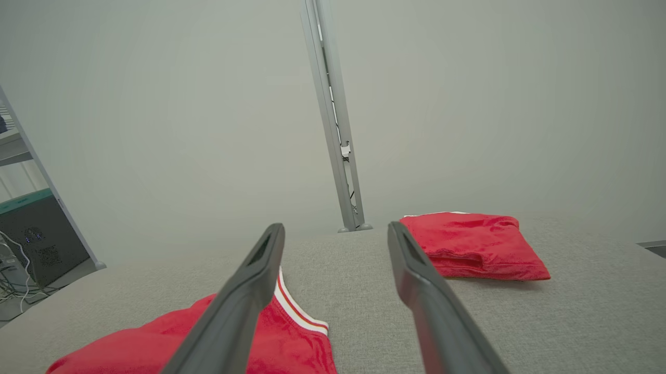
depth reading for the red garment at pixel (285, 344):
251 mm
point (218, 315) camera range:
65 mm
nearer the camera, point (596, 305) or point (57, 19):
point (596, 305)
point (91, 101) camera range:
720 mm
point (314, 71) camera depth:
654 mm
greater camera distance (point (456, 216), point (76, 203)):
point (76, 203)
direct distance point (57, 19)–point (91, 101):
217 mm
